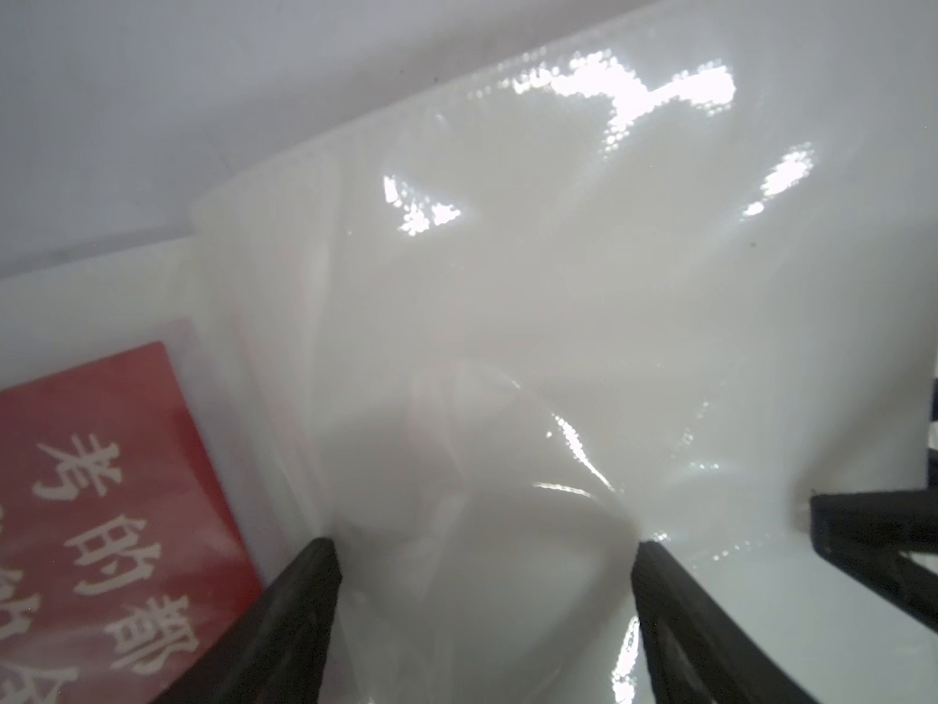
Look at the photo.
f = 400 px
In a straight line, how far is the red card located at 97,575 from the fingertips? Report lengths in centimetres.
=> 8.7 cm
